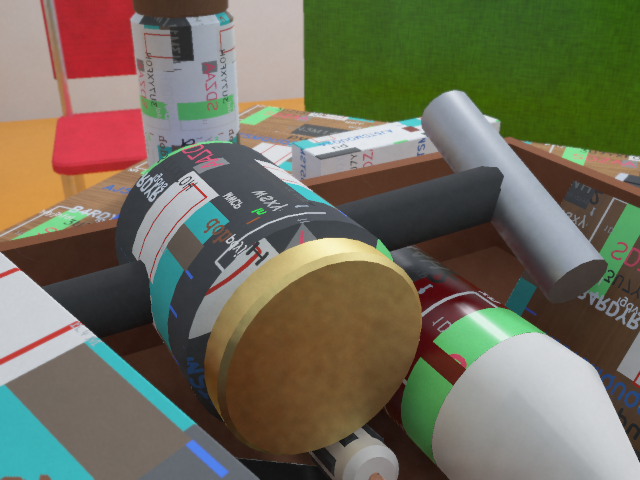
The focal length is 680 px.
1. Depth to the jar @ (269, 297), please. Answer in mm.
I'd say 202 millimetres.
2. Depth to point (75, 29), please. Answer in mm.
I'd say 1798 millimetres.
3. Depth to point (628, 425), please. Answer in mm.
I'd say 266 millimetres.
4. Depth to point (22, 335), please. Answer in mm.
I'd say 145 millimetres.
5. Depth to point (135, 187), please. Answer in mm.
I'd say 281 millimetres.
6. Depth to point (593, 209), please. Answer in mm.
I'd say 300 millimetres.
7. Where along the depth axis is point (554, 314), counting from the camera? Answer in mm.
Approximately 302 millimetres.
